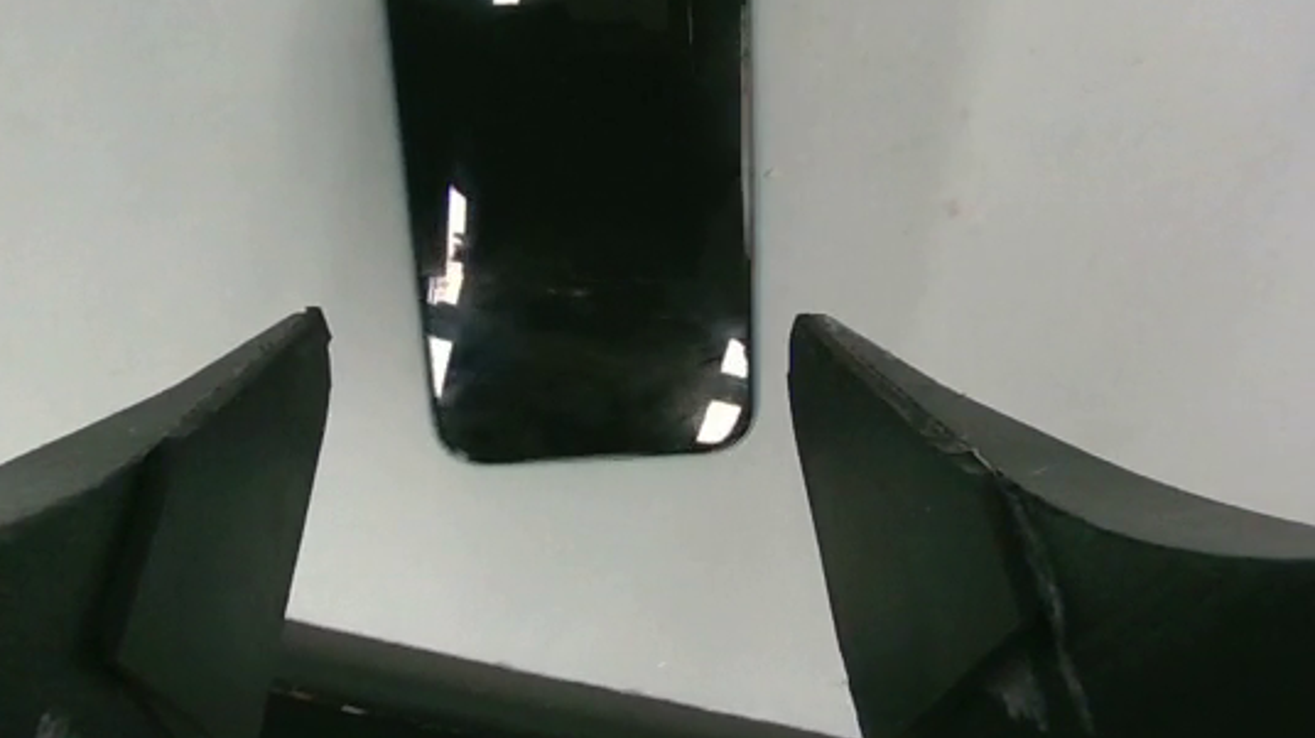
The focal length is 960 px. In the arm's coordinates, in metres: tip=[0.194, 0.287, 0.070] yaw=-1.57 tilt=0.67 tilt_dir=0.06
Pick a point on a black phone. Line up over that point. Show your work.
Black phone: pixel (560, 84)
Spot straight below the gripper: (571, 255)
Gap right in the picture ≈ -0.001 m
Gap up in the picture ≈ 0.035 m
Picture right, in the arm's axes = (cos(yaw), sin(yaw)) = (cos(-1.57), sin(-1.57)) = (0.001, -1.000)
Picture up, in the arm's axes = (-sin(yaw), cos(yaw)) = (1.000, 0.001)
Move = gap right * picture right + gap up * picture up = -0.001 * (0.001, -1.000) + 0.035 * (1.000, 0.001) = (0.035, 0.001) m
Target = tip + move = (0.194, 0.287) + (0.035, 0.001) = (0.229, 0.288) m
Length of the move = sqrt(0.035^2 + 0.001^2) = 0.035 m
Already lined up (within 0.02 m)? 0.035 >= 0.02, so no
